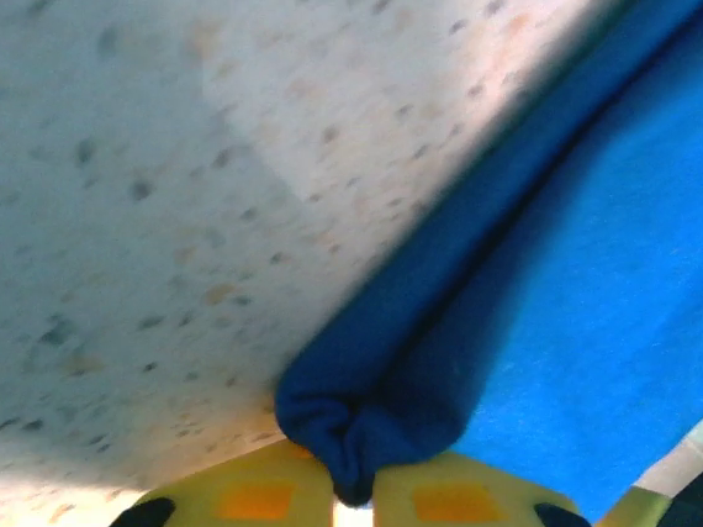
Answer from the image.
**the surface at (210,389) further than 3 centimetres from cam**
yes

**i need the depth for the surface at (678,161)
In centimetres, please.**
9.4

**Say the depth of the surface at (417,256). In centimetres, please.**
7.8

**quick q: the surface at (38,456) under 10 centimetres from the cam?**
yes

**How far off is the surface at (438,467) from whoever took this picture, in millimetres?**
72

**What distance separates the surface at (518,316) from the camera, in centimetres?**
9.2

